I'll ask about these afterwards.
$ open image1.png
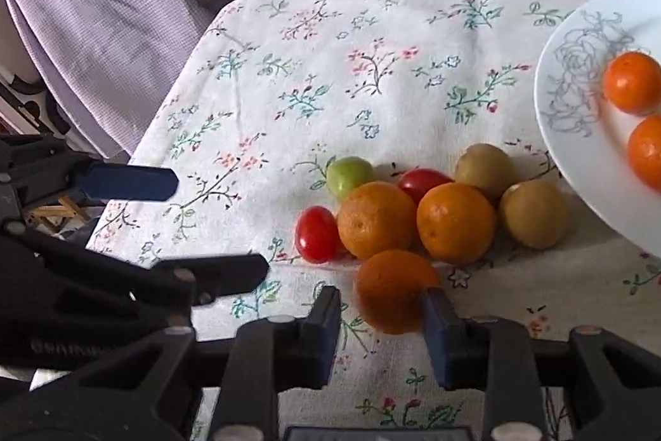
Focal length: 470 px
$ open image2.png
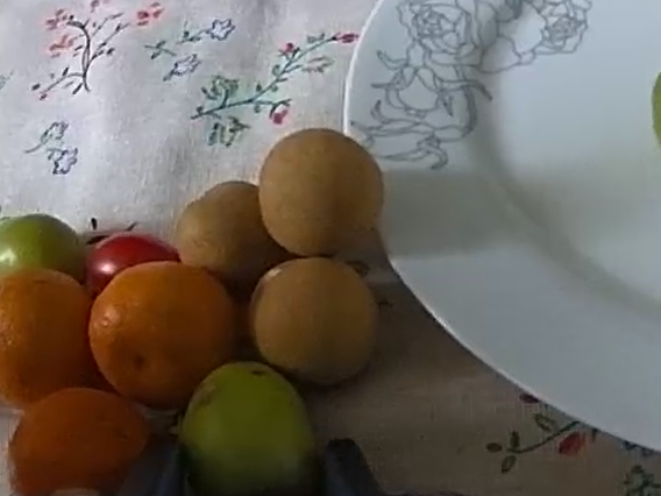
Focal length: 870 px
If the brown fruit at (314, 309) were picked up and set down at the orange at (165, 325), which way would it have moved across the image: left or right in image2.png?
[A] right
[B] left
[B] left
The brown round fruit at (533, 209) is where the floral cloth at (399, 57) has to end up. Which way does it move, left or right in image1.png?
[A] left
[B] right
[B] right
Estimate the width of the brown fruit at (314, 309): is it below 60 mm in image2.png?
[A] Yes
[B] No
[A] Yes
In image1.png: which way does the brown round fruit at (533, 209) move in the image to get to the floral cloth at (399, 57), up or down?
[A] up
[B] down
[A] up
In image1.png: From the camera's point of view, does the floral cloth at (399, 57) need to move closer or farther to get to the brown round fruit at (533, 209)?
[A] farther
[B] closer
[B] closer
